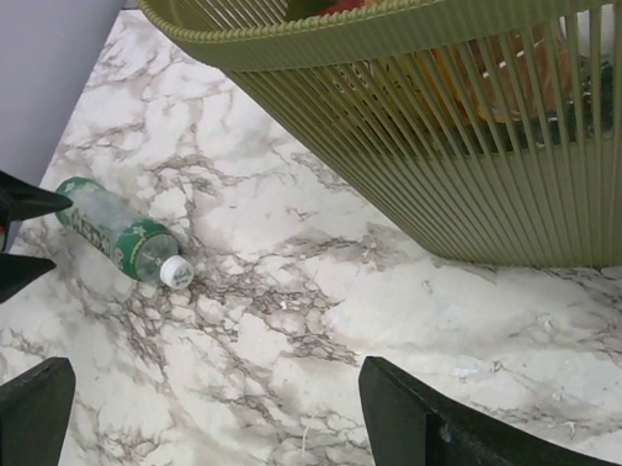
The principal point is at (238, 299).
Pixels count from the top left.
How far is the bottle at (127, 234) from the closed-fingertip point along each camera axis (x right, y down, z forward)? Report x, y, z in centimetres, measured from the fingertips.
(-10.4, -8.3, 38.5)
